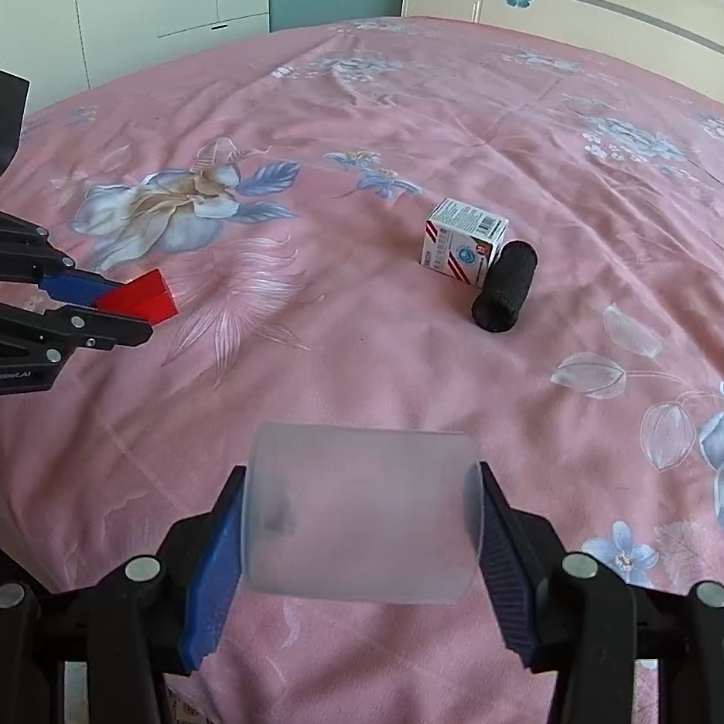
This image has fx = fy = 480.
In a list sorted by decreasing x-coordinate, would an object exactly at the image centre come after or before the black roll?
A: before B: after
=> B: after
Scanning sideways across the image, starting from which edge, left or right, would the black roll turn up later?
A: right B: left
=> B: left
